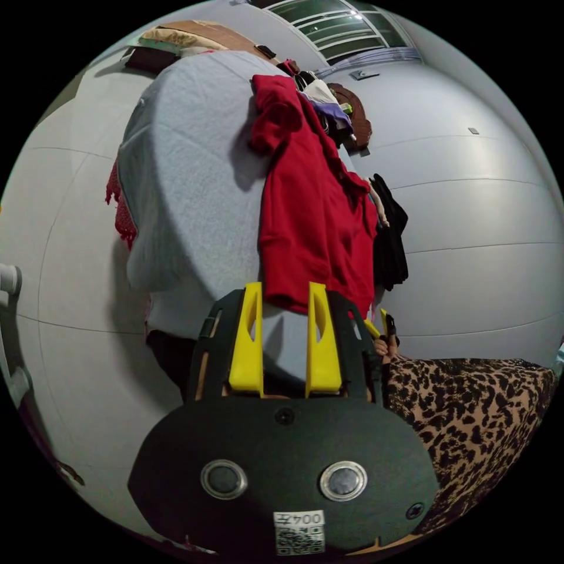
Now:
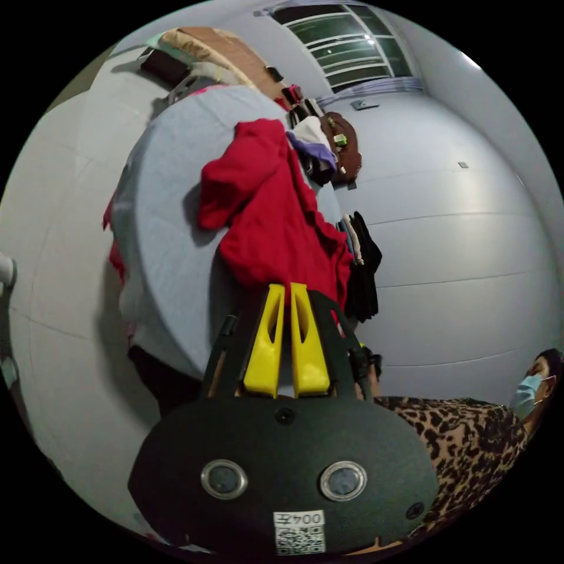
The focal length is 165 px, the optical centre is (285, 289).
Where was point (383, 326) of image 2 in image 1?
[413, 292]
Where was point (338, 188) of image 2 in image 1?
[351, 154]
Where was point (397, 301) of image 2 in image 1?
[424, 266]
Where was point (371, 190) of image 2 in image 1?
[384, 155]
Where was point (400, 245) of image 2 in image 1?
[421, 209]
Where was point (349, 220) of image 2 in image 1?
[370, 183]
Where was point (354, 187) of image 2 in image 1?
[367, 153]
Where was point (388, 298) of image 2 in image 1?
[414, 264]
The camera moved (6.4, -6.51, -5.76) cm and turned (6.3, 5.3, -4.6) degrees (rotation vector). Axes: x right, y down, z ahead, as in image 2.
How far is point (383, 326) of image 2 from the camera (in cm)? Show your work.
Same point in image 1: (413, 292)
Lens distortion: too large to triangulate
Estimated depth ~ 114.1 cm
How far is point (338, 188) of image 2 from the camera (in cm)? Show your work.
Same point in image 1: (351, 154)
Lens distortion: too large to triangulate
Estimated depth ~ 160.2 cm
